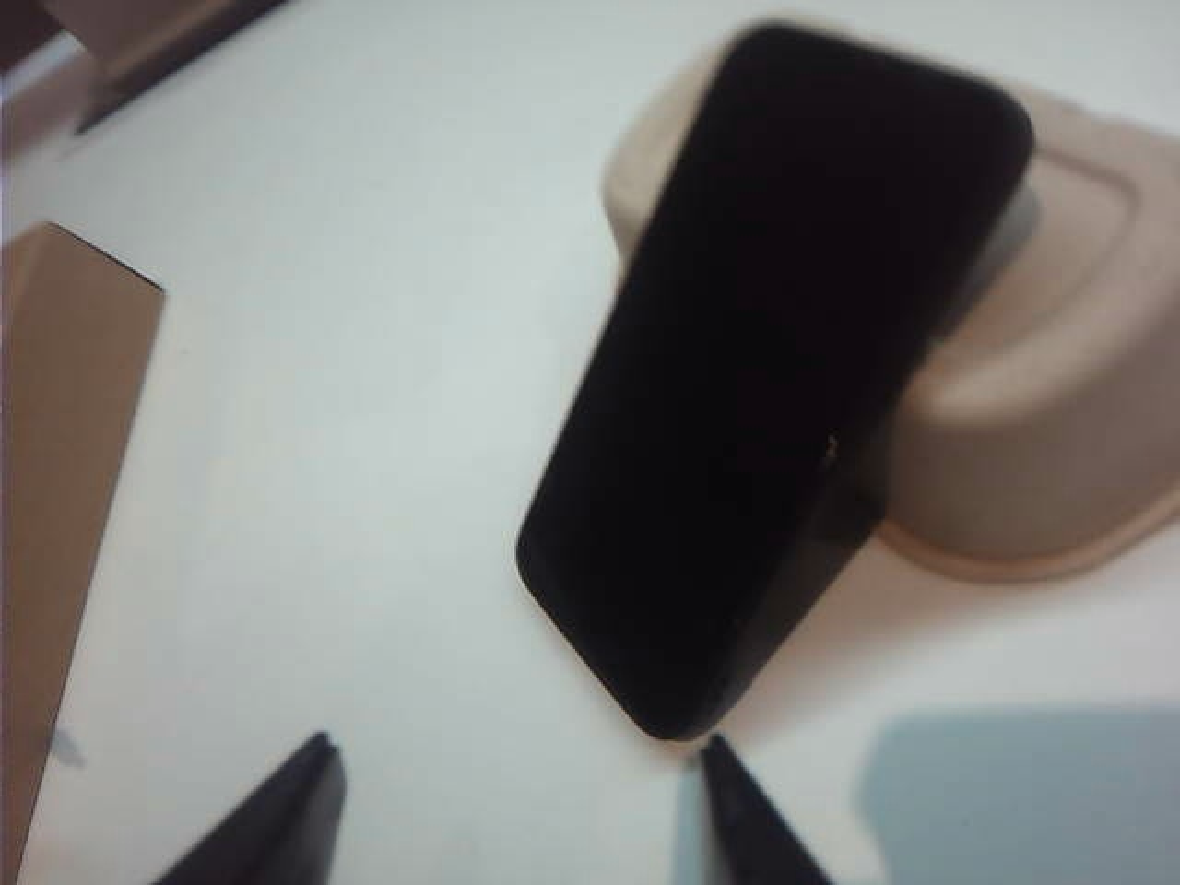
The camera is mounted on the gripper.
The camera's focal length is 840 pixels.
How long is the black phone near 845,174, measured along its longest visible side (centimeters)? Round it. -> 15cm end to end.
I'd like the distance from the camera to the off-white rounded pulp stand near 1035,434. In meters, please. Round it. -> 0.16m from the camera.
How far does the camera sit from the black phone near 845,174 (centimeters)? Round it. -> It's about 17cm away.
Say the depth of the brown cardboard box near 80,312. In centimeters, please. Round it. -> I'd say 40cm.
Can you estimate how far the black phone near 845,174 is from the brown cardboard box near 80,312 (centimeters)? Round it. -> approx 38cm
